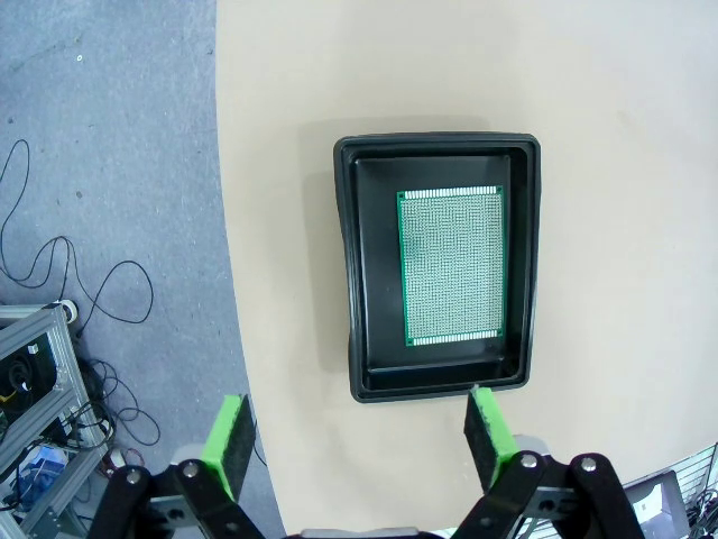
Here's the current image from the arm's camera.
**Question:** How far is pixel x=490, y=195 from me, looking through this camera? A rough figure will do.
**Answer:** roughly 28 cm

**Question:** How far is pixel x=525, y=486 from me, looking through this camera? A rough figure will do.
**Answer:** roughly 8 cm

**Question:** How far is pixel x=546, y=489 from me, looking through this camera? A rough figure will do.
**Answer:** roughly 8 cm

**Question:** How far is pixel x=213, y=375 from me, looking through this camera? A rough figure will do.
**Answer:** roughly 127 cm

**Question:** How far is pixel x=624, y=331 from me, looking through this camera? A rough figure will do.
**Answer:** roughly 32 cm

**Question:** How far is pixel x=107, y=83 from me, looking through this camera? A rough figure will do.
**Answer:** roughly 101 cm

